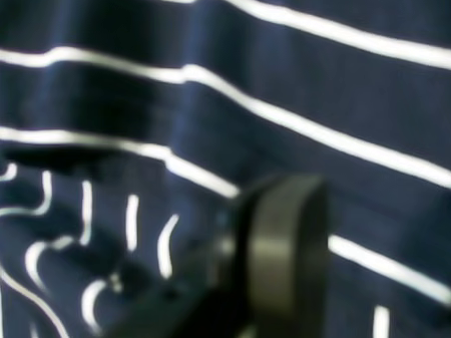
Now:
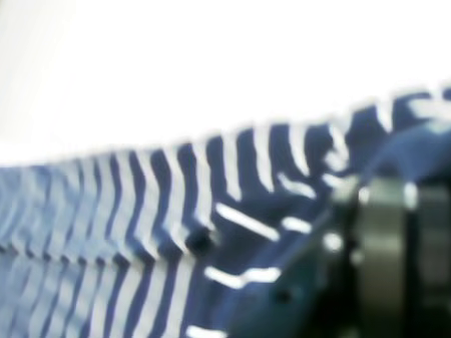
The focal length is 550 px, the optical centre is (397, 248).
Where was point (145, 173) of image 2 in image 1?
out of view
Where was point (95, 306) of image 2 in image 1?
out of view
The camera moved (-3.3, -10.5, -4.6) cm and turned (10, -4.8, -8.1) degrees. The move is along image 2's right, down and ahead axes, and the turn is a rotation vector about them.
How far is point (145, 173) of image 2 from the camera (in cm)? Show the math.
Match in image 1: out of view, so can't triangulate
Estimated depth ≈ 37.5 cm
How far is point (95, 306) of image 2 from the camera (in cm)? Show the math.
Match in image 1: out of view, so can't triangulate
Estimated depth ≈ 37.1 cm
